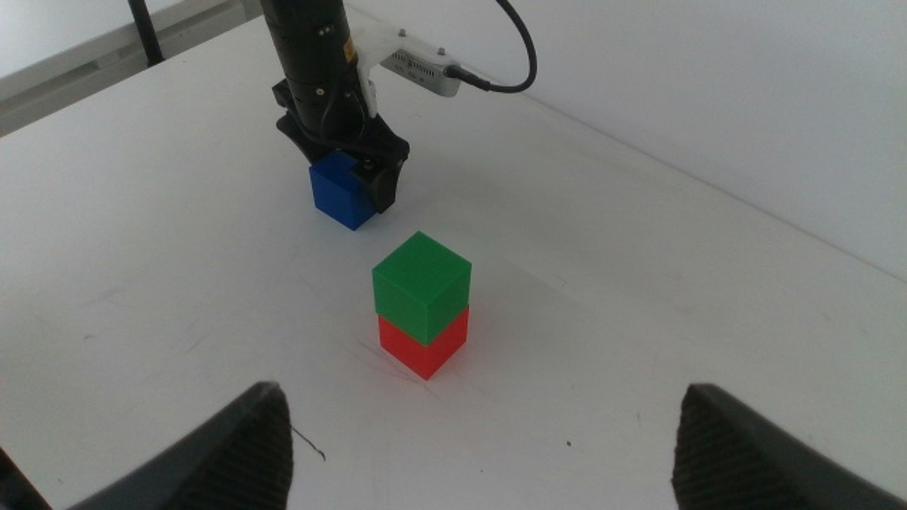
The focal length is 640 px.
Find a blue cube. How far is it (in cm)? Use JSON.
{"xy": [337, 190], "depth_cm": 57.6}
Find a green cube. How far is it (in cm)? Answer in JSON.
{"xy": [420, 278], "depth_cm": 44.4}
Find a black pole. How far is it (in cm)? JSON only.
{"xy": [152, 55], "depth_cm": 81.5}
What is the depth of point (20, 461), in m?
0.443
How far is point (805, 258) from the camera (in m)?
0.620
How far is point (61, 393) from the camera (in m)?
0.478
